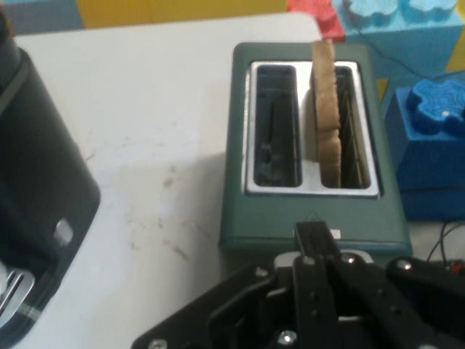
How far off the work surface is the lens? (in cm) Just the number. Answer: 40.7
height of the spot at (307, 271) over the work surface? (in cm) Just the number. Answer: 28.6
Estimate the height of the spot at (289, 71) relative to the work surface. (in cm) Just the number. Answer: 15.0
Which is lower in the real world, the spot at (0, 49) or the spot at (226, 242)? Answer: spot at (226, 242)
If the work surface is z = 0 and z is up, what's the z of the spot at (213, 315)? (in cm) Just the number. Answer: 29.3
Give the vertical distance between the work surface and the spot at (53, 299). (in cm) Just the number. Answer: 0.0
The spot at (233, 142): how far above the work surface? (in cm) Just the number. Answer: 15.5
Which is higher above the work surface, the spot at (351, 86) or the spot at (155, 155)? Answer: spot at (351, 86)
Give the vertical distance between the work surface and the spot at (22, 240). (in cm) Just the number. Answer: 6.7
